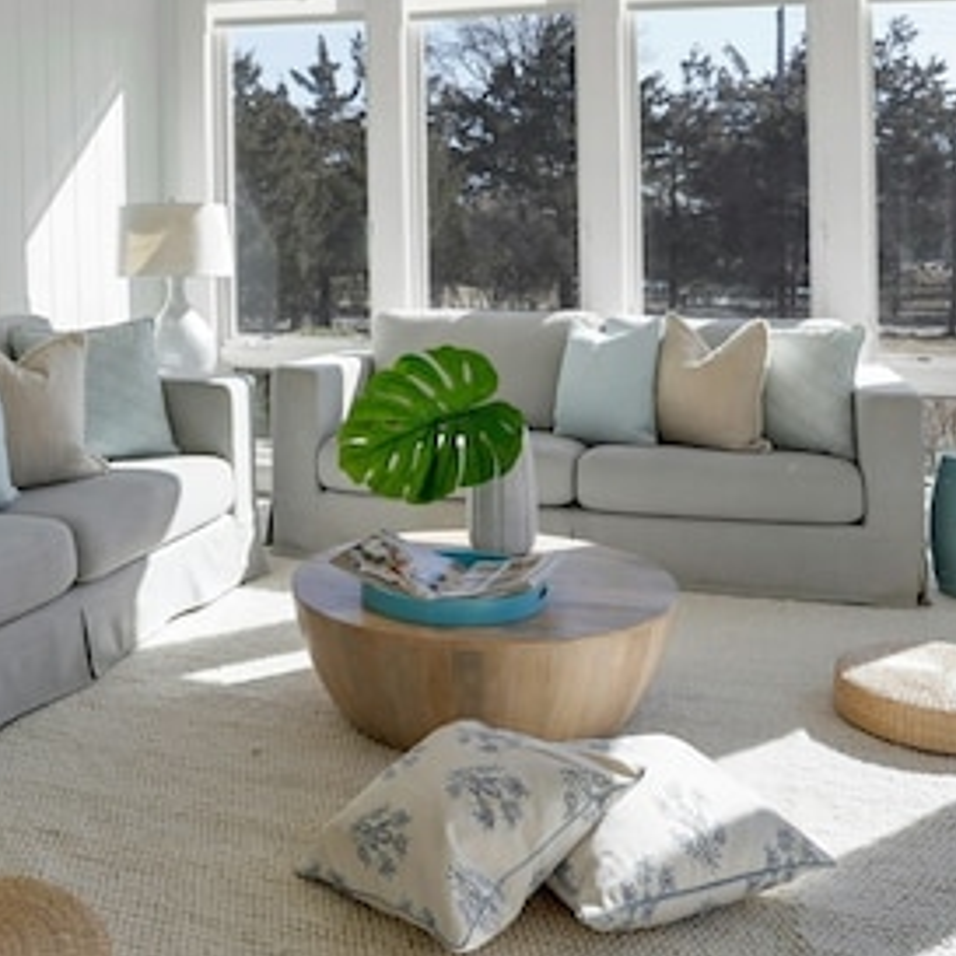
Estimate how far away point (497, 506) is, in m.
2.818
